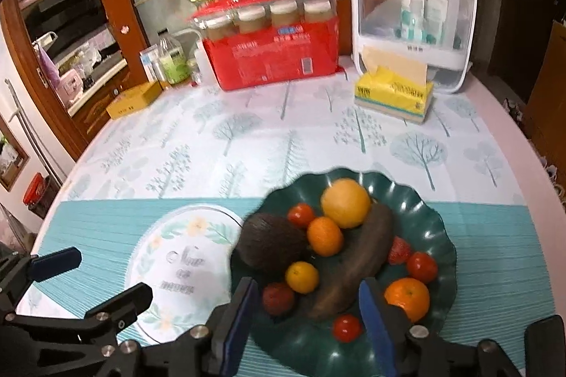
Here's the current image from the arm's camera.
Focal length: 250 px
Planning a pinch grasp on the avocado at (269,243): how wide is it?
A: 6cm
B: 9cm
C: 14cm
A
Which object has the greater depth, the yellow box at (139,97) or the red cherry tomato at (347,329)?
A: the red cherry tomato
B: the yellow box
B
